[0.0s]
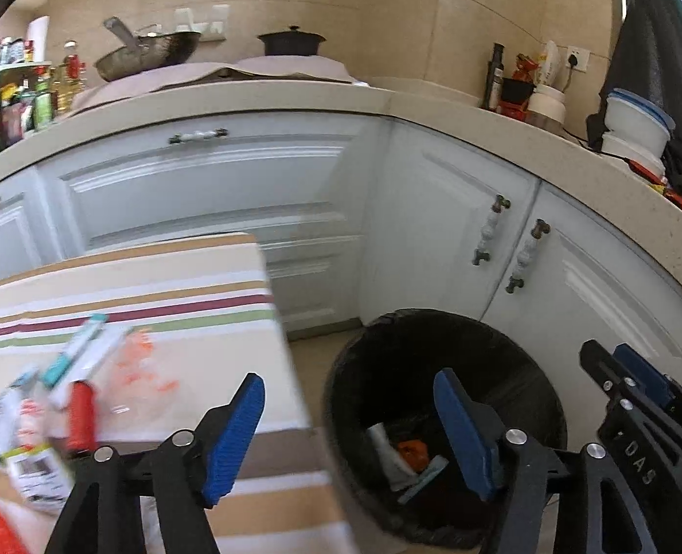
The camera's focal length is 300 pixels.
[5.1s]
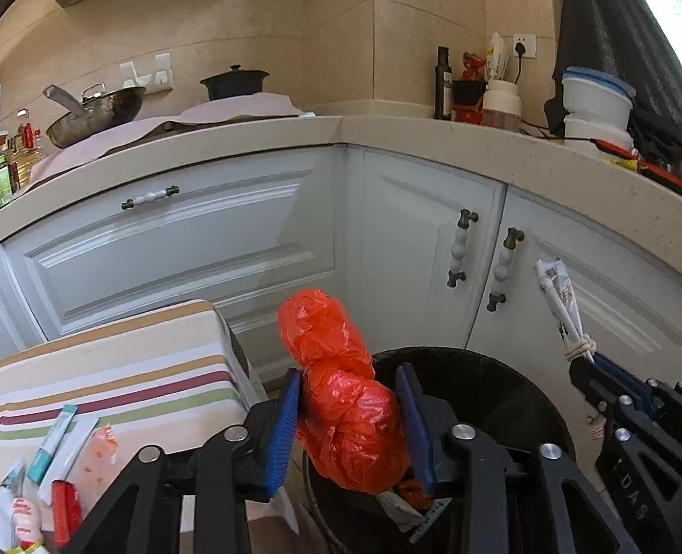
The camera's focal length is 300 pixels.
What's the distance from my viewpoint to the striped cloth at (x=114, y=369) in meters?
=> 0.214 meters
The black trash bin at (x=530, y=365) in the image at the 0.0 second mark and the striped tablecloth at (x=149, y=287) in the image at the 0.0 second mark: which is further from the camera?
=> The black trash bin
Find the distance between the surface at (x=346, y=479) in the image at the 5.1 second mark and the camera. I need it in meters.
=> 0.091 meters
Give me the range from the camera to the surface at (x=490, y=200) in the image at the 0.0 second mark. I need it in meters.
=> 0.414 meters
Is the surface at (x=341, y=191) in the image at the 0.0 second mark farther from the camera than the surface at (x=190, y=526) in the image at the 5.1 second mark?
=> Yes
